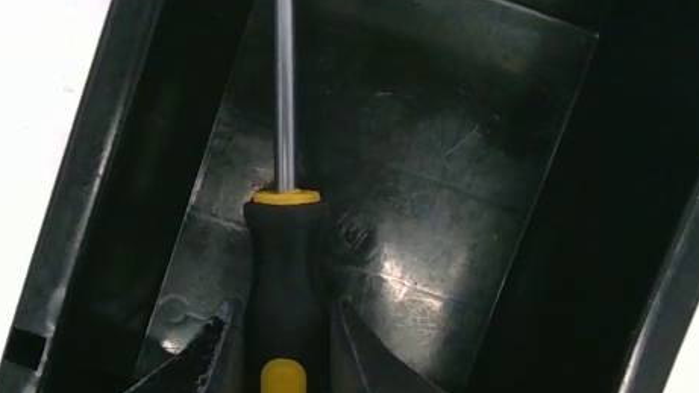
how much further forward from the jaw tips to the bin at (108,123)
Roughly is fine. 0.01 m
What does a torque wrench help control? It helps control how tightly a bolt or nut is fastened.
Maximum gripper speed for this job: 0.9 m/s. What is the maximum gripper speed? The maximum gripper speed is 0.9 m/s.
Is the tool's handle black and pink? No, the handle is black and yellow.
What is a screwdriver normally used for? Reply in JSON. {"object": "screwdriver", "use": "turning screws"}
What's the lateral misalignment of the bin at (108,123) relative to the jaws? Roughly is fine. left: 0.03 m
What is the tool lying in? It is in a dark, scuffed bin with raised sides.
